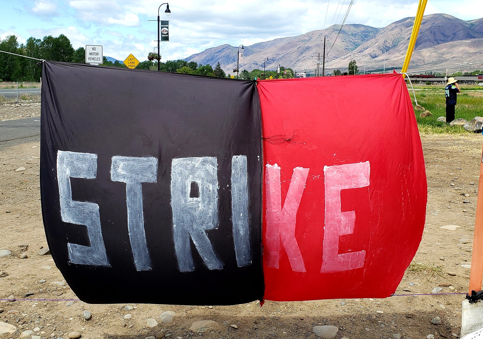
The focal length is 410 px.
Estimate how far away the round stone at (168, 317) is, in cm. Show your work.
Edge pixels: (159, 316), (175, 316)
Physical size ≈ 12.5 cm
Size in the image = 175 - 159 = 16 px
Distance = focal length · physical size / size in the image = 410 · 12.5 / 16 = 320.3 cm
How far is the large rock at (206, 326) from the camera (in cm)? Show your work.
Edge pixels: (189, 329), (219, 324)
Physical size ≈ 22.6 cm
Size in the image = √((219 - 189)² + (329 - 324)²) = 30 px
Distance = focal length · physical size / size in the image = 410 · 22.6 / 30 = 308.9 cm
